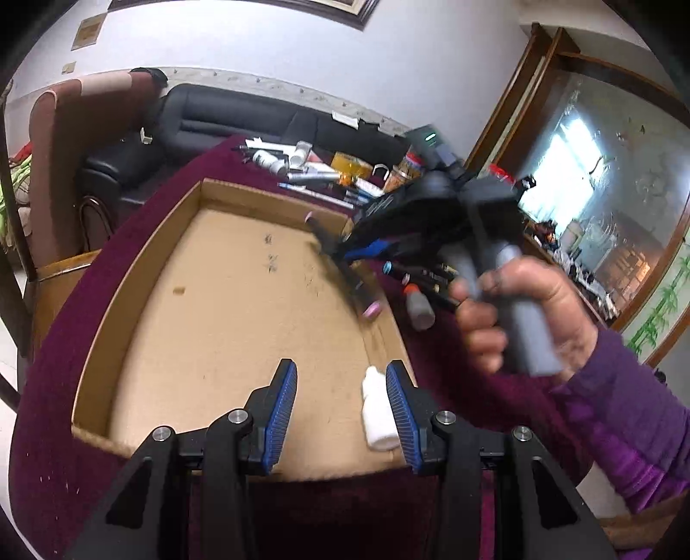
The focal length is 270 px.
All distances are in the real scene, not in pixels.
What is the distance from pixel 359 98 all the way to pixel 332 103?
0.182m

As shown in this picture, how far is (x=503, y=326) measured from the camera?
15.3cm

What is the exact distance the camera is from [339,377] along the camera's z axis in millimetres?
197

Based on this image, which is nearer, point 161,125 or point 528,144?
point 161,125

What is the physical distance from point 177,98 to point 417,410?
1726mm

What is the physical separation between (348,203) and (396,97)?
1532mm

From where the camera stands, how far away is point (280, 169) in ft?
1.481

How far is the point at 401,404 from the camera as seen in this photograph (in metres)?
0.089

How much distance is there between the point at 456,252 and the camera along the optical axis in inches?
7.09

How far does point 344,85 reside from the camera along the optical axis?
130.6cm

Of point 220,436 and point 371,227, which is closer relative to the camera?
point 220,436

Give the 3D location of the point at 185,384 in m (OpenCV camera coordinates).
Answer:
(-0.099, 0.056, 0.142)

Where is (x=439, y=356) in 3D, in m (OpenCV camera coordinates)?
(0.106, 0.065, 0.268)

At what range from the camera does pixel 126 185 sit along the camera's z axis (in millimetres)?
781

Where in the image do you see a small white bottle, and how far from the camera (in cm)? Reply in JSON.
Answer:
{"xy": [377, 413], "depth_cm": 16.0}

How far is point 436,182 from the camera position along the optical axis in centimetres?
15.7

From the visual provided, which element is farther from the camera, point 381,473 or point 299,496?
point 381,473

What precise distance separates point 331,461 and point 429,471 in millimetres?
102
